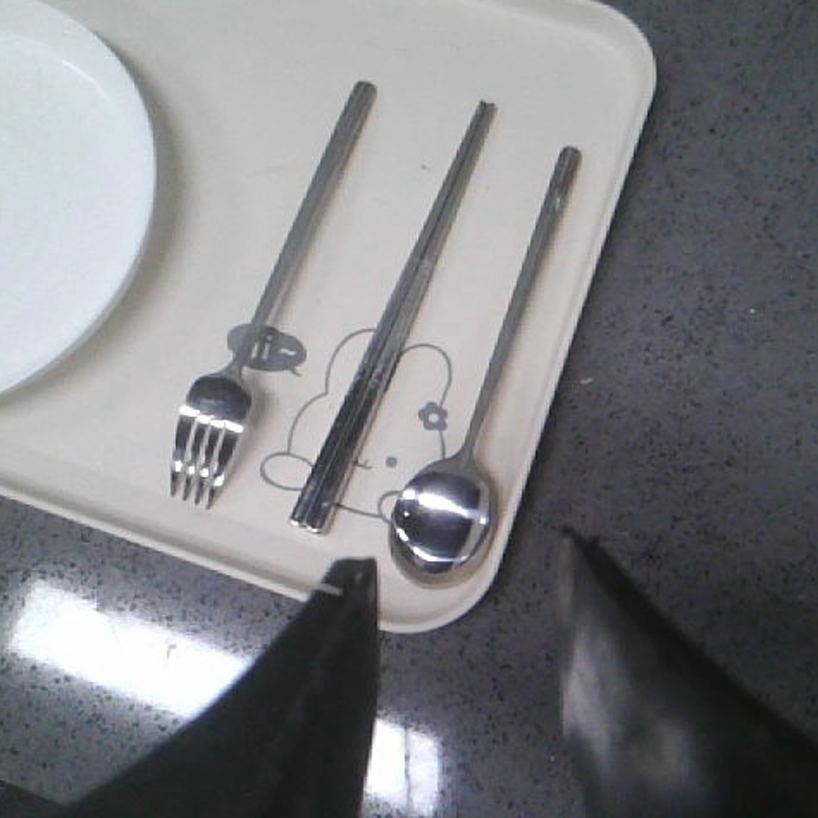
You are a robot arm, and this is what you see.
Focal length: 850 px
A list of the two items meant to run from right to left was accidentally written left to right. Which item heads that mistaken list, the fork at (214,412) or the spoon at (445,512)?
The fork.
If x-coordinates increased from the right edge toward the left edge, would the spoon at (445,512) have a higher x-coordinate than the fork at (214,412)?
No.
